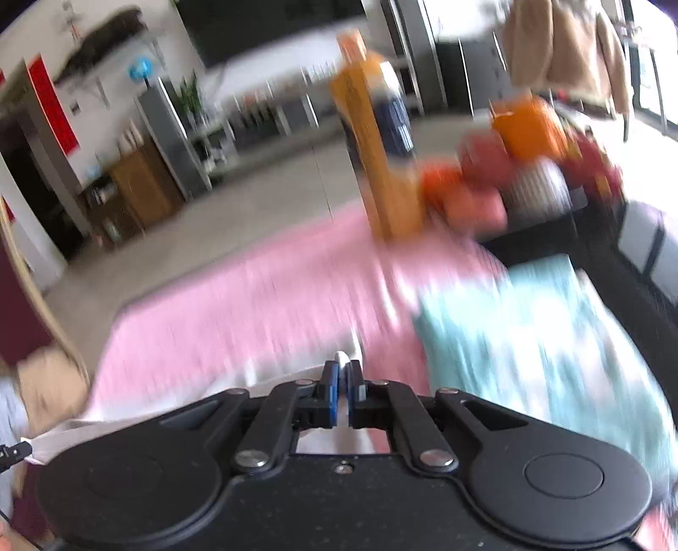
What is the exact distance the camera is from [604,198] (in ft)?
1.155

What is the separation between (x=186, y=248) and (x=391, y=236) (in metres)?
1.501

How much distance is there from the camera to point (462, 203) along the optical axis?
37.2 centimetres

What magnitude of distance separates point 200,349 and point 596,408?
0.464 m

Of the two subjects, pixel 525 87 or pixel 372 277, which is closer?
pixel 372 277

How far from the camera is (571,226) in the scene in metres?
0.368

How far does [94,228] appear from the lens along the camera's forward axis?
6.232 feet

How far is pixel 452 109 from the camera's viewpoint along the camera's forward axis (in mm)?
1928

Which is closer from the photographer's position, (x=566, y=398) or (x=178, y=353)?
(x=566, y=398)

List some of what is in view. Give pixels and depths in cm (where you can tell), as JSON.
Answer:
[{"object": "white garment", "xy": [296, 377]}, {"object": "pink table", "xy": [254, 305], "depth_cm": 44.2}, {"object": "folded teal garment", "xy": [529, 339], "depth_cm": 23.6}, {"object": "orange bottle", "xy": [376, 135], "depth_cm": 32.6}, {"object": "fruit basket", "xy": [529, 169], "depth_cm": 35.0}]

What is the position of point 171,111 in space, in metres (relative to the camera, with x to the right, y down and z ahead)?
(-1.181, -1.240, 1.637)

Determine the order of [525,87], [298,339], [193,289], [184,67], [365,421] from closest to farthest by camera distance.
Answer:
[365,421]
[298,339]
[193,289]
[525,87]
[184,67]

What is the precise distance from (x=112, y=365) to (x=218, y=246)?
1085 mm

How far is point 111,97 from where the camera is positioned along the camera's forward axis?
4.981 feet

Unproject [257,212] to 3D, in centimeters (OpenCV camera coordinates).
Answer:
(-46.8, -43.5, 158.8)

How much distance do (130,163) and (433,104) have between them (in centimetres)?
218.3

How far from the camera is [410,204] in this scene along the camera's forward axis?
1.304 ft

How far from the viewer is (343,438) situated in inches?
10.30
